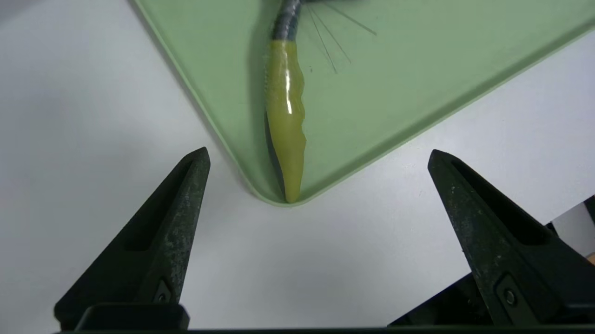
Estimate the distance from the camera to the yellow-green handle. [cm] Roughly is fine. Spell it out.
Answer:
twenty-one centimetres
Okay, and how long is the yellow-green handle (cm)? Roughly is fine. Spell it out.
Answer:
eleven centimetres
